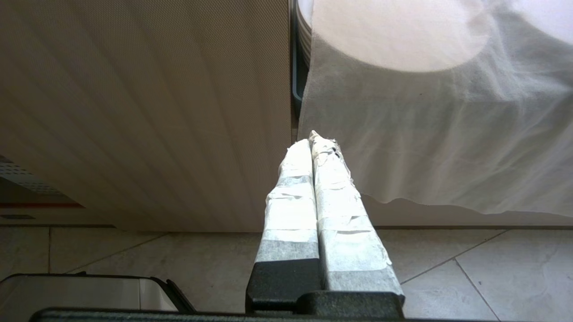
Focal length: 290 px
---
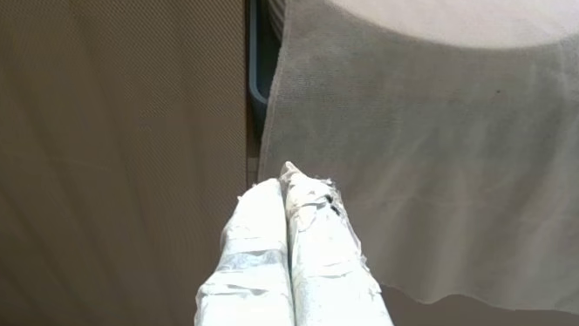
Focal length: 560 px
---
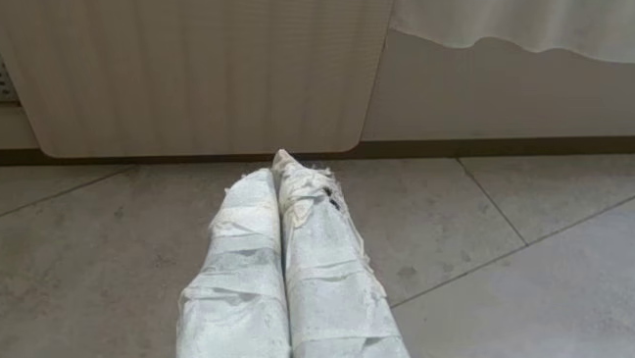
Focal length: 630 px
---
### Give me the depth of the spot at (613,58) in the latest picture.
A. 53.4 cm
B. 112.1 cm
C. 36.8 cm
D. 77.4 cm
D. 77.4 cm

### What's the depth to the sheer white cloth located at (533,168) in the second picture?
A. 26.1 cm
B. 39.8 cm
B. 39.8 cm

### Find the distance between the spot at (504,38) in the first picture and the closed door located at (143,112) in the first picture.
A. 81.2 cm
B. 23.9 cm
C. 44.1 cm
C. 44.1 cm

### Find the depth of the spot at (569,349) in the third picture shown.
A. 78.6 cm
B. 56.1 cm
A. 78.6 cm

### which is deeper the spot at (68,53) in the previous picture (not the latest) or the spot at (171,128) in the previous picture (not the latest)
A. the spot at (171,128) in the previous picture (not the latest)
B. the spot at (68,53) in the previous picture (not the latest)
A. the spot at (171,128) in the previous picture (not the latest)

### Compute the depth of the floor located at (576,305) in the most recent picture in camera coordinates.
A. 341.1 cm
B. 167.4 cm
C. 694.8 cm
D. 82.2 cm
D. 82.2 cm

